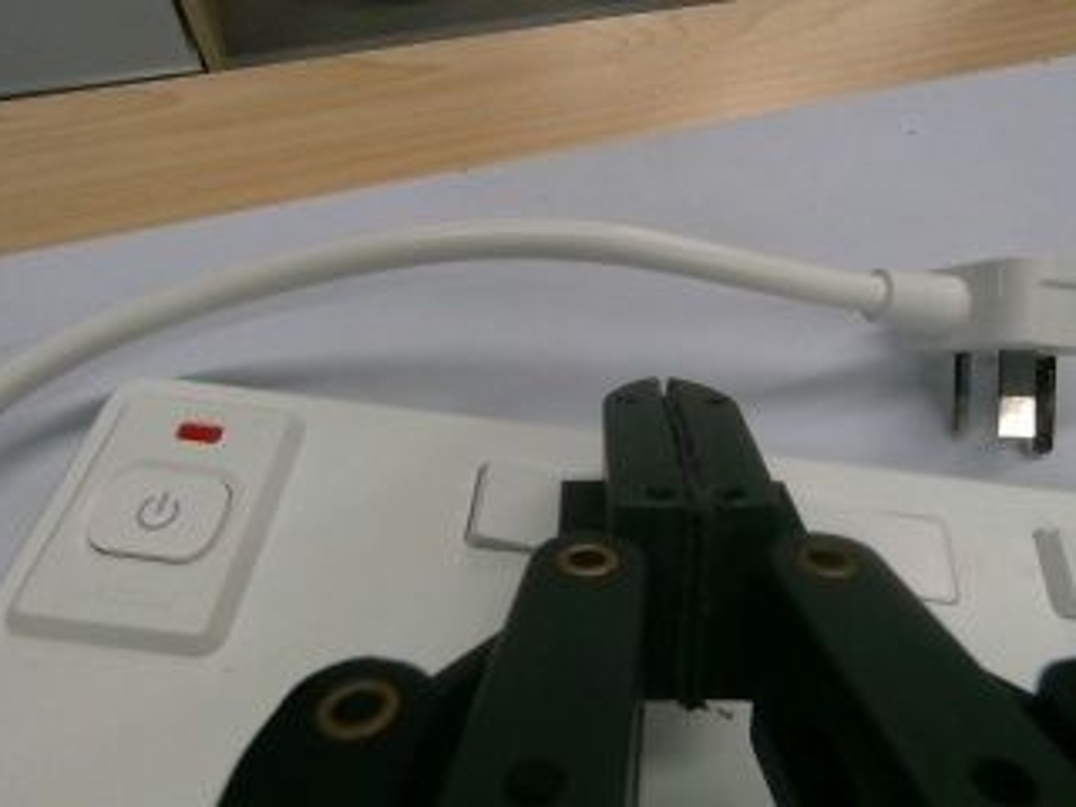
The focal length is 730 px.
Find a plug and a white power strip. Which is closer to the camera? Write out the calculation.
Plug: pixel (1057, 311), depth ≈ 13.2 cm
White power strip: pixel (146, 643), depth ≈ 9.6 cm
Compare the depths: 9.6 < 13.2
Closer: white power strip
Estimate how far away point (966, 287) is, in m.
0.139
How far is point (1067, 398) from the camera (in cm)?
16.5
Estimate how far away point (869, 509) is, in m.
0.115
